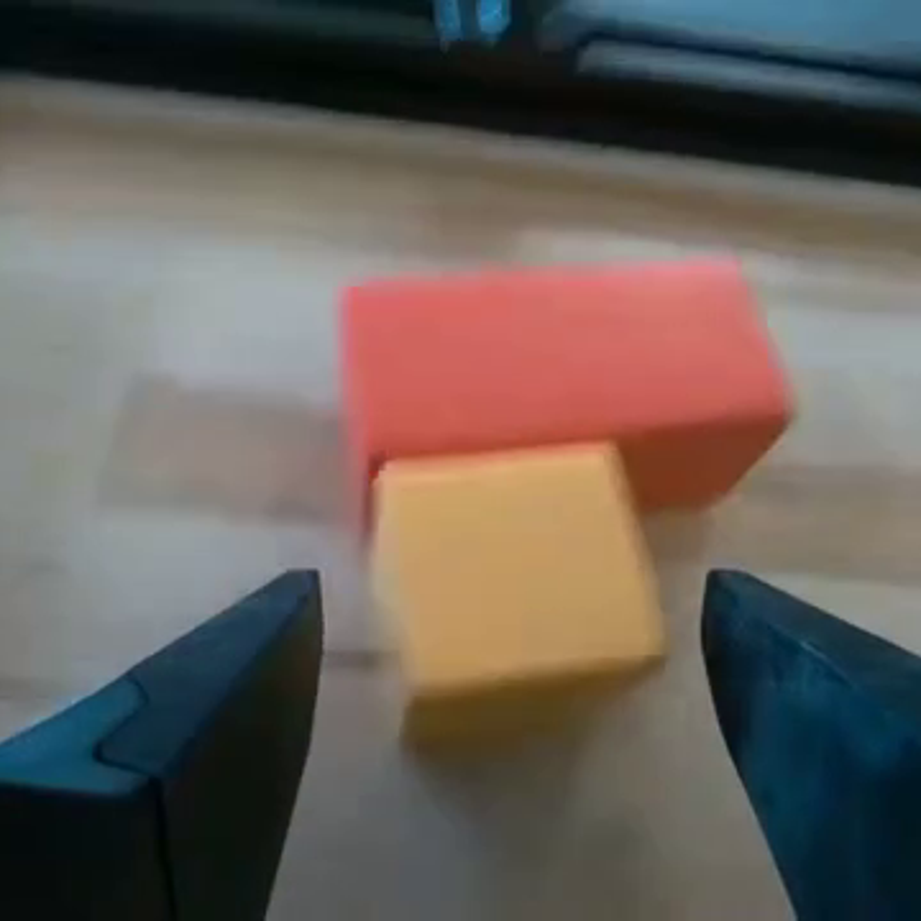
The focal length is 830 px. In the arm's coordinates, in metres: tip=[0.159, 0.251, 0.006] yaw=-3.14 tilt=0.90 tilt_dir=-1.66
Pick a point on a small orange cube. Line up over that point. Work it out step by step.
Small orange cube: pixel (515, 587)
Spot straight below the gripper: (521, 612)
Offset right in the picture ≈ -0.002 m
Offset up in the picture ≈ -0.001 m
Picture right, in the arm's axes = (cos(yaw), sin(yaw)) = (cos(-3.14), sin(-3.14)) = (-1.000, -0.002)
Picture up, in the arm's axes = (-sin(yaw), cos(yaw)) = (0.002, -1.000)
Move = offset right × picture right + offset up × picture up = -0.002 × (-1.000, -0.002) + (-0.001) × (0.002, -1.000) = (0.002, 0.001) m
Goal = tip + move = (0.159, 0.251) + (0.002, 0.001) = (0.161, 0.252) m
Length of the move = √(0.002² + 0.001²) = 0.002 m
Lined up already (within 0.02 m)? 0.002 < 0.02, so yes
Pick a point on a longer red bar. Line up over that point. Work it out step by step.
Longer red bar: pixel (556, 372)
Spot straight below the gripper: (521, 612)
Offset right in the picture ≈ 0.005 m
Offset up in the picture ≈ 0.031 m
Picture right, in the arm's axes = (cos(yaw), sin(yaw)) = (cos(-3.14), sin(-3.14)) = (-1.000, -0.002)
Picture up, in the arm's axes = (-sin(yaw), cos(yaw)) = (0.002, -1.000)
Move = offset right × picture right + offset up × picture up = 0.005 × (-1.000, -0.002) + 0.031 × (0.002, -1.000) = (-0.005, -0.031) m
Goal = tip + move = (0.159, 0.251) + (-0.005, -0.031) = (0.154, 0.220) m
Length of the move = √((-0.005)² + (-0.031)²) = 0.031 m
Lined up already (within 0.02 m)? 0.031 ≥ 0.02, so no
